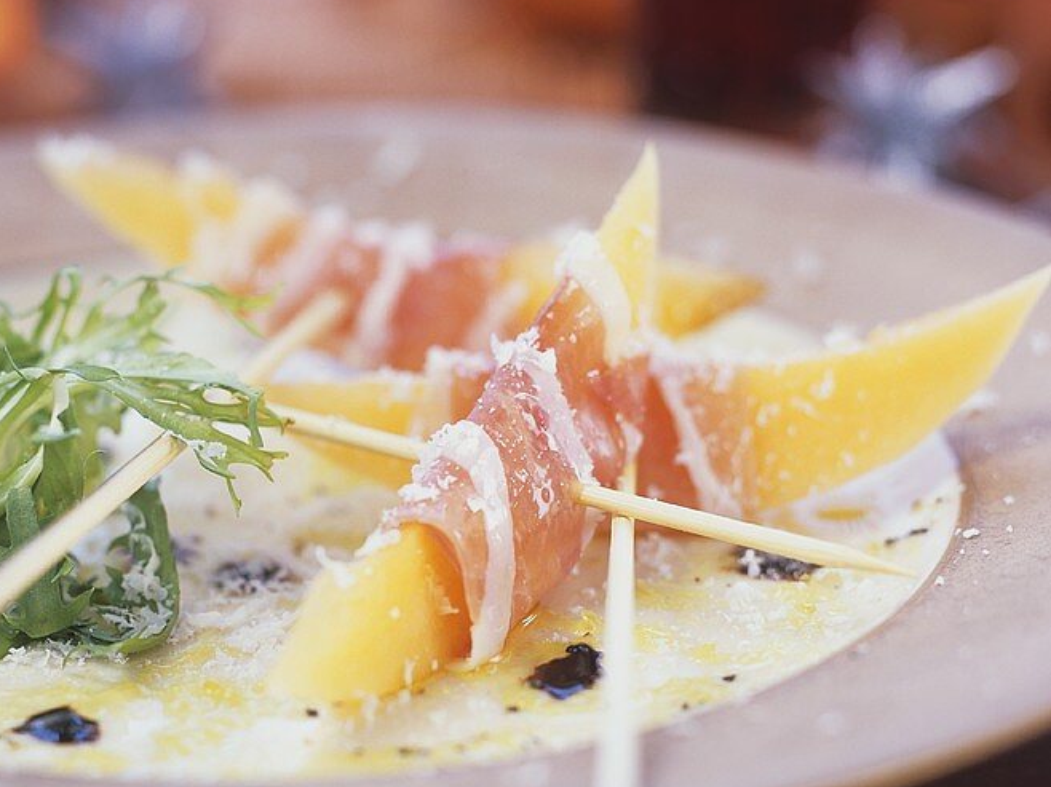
Q1. hey which is further back, the prosciutto slice at (532, 449) or the melon slice at (214, 200)
Tell me briefly.
A1. the melon slice

